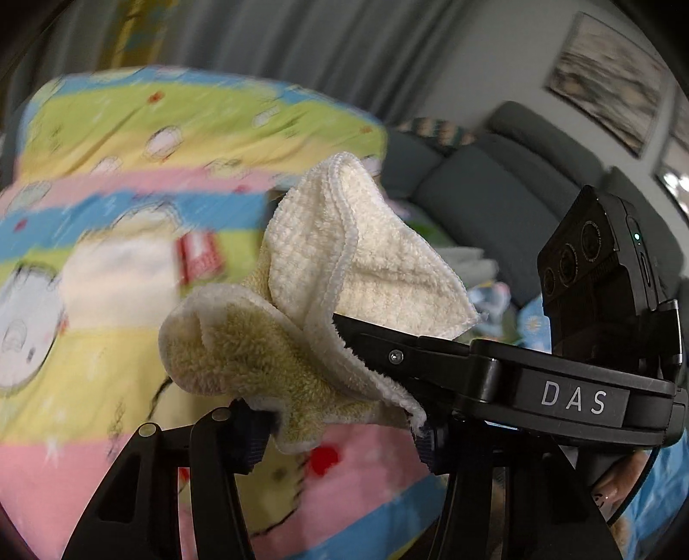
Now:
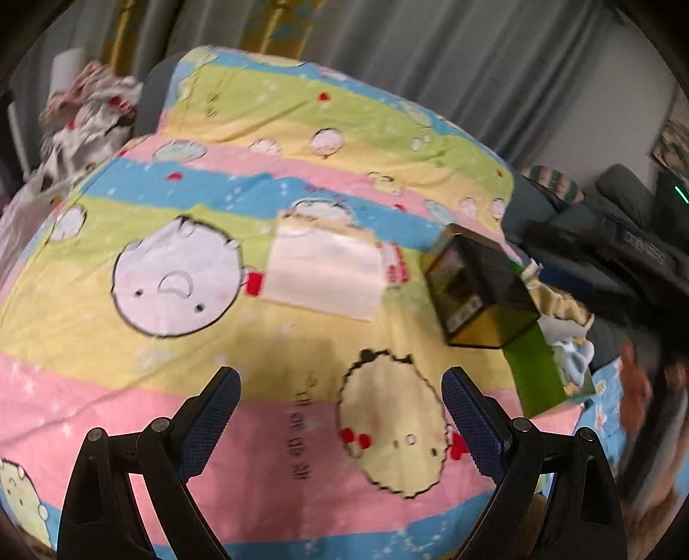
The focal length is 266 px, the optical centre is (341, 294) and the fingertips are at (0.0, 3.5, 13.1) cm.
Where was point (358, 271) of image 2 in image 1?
[145, 275]
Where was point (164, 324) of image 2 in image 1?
[8, 381]
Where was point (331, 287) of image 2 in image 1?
[122, 300]
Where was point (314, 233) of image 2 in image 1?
[102, 247]
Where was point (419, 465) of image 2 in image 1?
[261, 494]
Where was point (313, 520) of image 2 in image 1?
out of view
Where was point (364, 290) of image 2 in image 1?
[155, 294]
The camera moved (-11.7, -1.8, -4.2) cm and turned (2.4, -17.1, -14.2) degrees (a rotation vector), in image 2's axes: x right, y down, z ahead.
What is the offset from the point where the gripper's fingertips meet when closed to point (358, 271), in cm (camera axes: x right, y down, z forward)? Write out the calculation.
Same point in image 1: (145, 275)
Lens distortion: too large to triangulate
Estimated depth ≈ 26.0 cm
Right of the camera = (x - centre x) × depth / focal length = (358 - 341) × 26.0 / 266 = 1.7 cm
Down from the camera = (y - centre y) × depth / focal length = (271 - 294) × 26.0 / 266 = -2.2 cm
Offset = (right, down, depth) - fingertips = (1.7, -2.2, 26.0) - (0.0, 3.5, 13.1) = (1.7, -5.7, 12.9) cm
Between the fingers? no
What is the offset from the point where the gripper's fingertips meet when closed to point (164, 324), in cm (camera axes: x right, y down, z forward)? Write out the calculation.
Same point in image 1: (8, 381)
Lens distortion: too large to triangulate
Estimated depth ≈ 20.1 cm
Right of the camera ≈ -16.0 cm
Down from the camera ≈ 2.7 cm
Offset = (right, down, depth) - fingertips = (-16.0, 2.7, 20.1) - (0.0, 3.5, 13.1) = (-16.0, -0.8, 7.0) cm
Between the fingers? no
